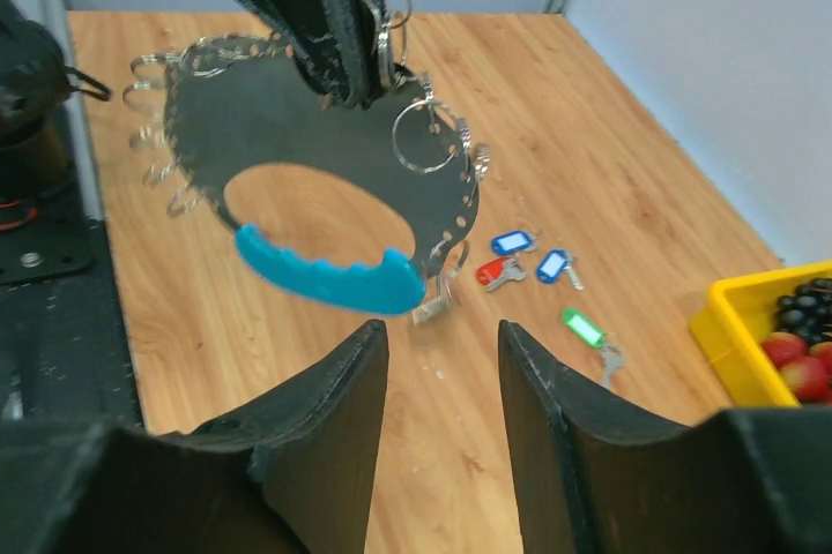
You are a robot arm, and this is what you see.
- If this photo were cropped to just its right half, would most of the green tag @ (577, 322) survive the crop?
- Yes
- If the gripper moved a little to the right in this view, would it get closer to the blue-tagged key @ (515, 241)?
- Yes
